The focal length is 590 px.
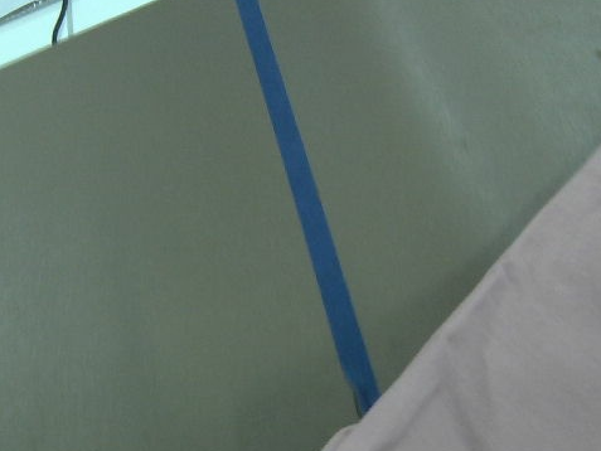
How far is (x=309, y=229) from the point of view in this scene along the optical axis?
231 millimetres

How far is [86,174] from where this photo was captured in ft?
0.910

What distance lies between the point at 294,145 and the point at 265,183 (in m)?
0.020

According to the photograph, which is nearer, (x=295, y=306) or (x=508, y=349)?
(x=508, y=349)

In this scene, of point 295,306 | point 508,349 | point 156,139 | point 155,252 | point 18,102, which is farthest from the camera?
point 18,102

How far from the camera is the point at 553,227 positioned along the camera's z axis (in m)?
0.206

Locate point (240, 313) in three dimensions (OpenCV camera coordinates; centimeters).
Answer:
(-2.3, 3.4, 22.5)

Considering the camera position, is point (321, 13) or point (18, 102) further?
point (18, 102)

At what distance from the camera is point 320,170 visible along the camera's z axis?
24.1 centimetres

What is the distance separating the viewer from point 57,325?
0.247 metres

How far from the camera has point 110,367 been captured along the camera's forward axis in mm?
232

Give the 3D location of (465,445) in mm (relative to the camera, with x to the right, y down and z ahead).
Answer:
(52, 69, 183)

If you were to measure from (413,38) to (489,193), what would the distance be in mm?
81

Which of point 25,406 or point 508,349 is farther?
point 25,406

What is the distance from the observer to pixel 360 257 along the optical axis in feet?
0.723

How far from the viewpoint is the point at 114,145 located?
0.279 m

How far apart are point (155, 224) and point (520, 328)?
152mm

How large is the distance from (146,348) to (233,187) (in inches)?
2.98

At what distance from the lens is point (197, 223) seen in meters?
0.247

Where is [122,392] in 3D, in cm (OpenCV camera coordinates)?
(-7.0, 6.5, 22.5)

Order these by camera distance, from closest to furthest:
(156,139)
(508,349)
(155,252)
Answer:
(508,349)
(155,252)
(156,139)

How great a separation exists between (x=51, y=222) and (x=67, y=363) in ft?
0.232

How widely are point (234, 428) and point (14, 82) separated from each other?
0.232 meters
